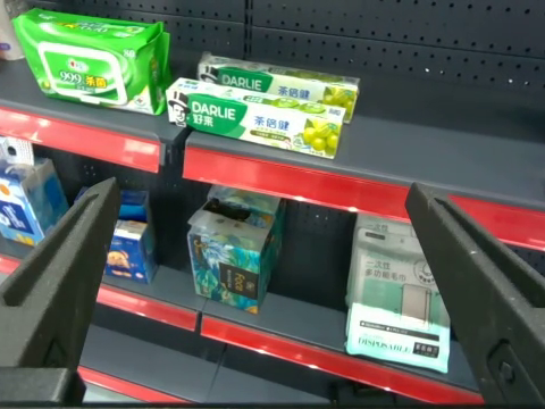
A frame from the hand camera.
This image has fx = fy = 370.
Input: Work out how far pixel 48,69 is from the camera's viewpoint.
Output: 44.5 centimeters.
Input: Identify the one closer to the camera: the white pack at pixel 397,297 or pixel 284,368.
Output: The white pack at pixel 397,297.
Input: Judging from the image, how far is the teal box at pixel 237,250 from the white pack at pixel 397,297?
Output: 30.5 centimeters.
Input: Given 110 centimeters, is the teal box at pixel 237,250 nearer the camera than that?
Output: Yes.
